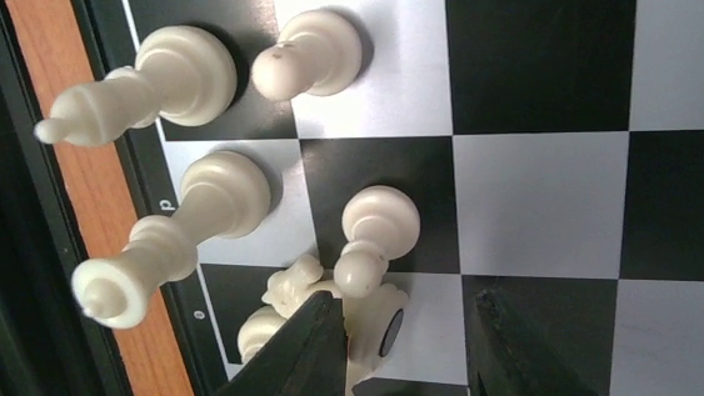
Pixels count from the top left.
Along the camera's viewing axis, the board near (573, 11) is 0.082m out.
Depth aside, aligning with the board near (573, 11) needs a move of 0.028m right and 0.056m up.
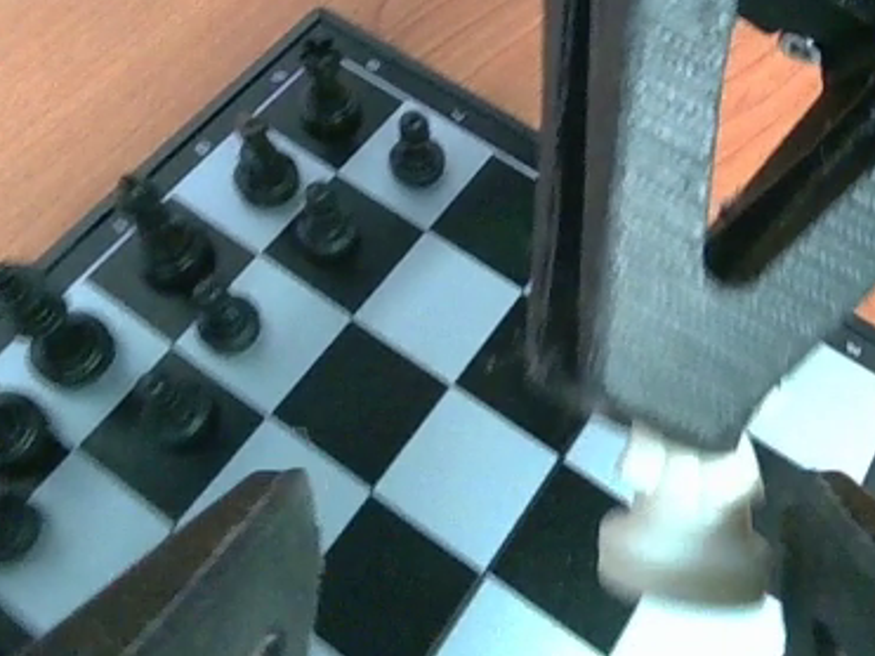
Along the camera's viewing axis, the board near (470, 640) is 0.199m out.
Depth aside, aligning with the board near (470, 640) needs a move of 0.017m left and 0.099m down.
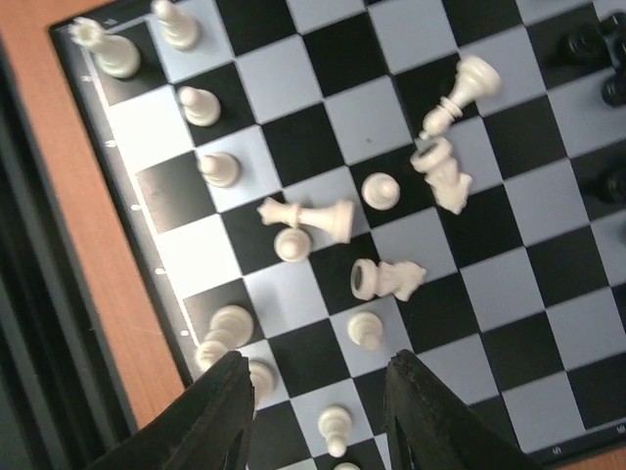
Along the camera's viewing axis, the board near (327, 85) is 0.174m out.
Depth aside, aligning with the board near (327, 85) needs a move of 0.003m right and 0.057m up.
